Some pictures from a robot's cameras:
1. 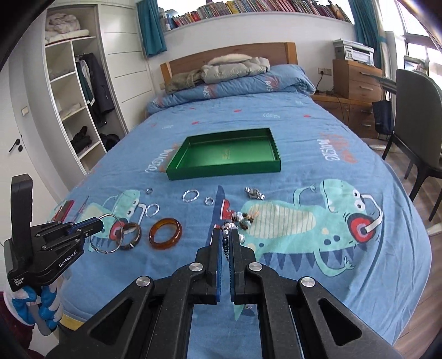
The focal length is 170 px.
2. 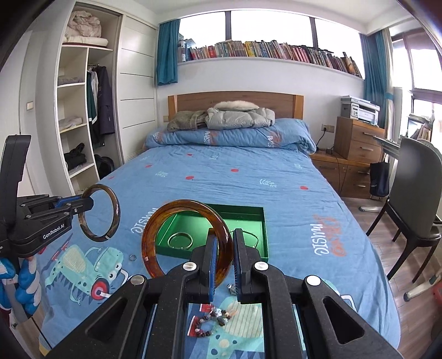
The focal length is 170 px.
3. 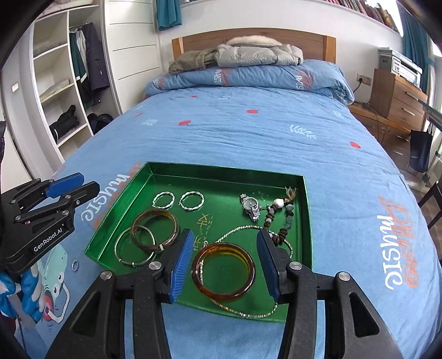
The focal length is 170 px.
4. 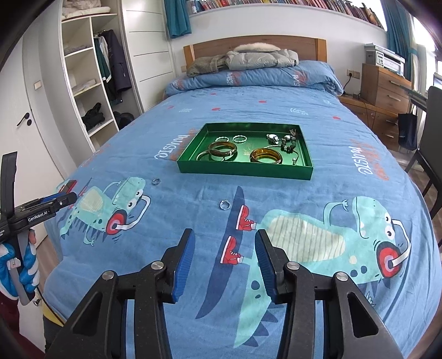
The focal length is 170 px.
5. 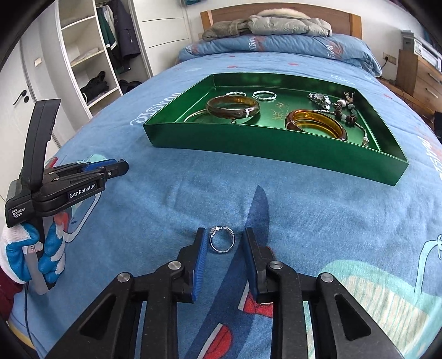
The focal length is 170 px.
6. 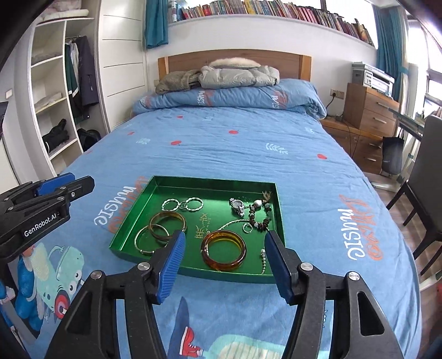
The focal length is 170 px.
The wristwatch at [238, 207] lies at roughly 34.1 cm from the camera.
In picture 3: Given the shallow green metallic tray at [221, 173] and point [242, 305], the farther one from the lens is the shallow green metallic tray at [221, 173].
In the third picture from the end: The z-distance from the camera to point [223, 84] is 125.0 cm.
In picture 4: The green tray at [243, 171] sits 35.6 cm from the camera.
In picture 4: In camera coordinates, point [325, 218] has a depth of 25.5 cm.
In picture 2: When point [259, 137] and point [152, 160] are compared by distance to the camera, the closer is point [152, 160].
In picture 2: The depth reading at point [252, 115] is 138.7 cm.
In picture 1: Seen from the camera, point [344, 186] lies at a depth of 32.3 cm.
